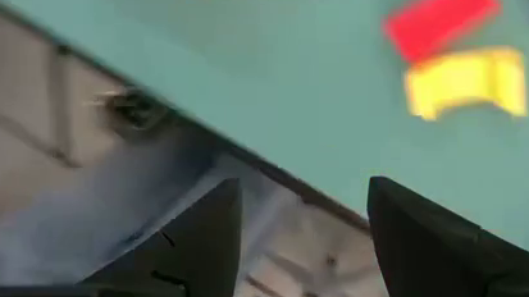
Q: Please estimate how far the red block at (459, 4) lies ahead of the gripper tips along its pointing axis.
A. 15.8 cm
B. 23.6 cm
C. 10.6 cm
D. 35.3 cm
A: A
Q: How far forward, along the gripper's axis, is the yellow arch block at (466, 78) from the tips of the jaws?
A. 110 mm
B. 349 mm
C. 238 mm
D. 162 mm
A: D
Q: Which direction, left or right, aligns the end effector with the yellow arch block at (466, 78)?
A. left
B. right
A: B
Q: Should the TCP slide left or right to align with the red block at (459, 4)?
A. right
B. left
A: A
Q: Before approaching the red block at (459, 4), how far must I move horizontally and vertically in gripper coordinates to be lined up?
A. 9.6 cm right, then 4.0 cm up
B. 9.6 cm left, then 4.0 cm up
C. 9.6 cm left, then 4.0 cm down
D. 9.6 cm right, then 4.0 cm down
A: A
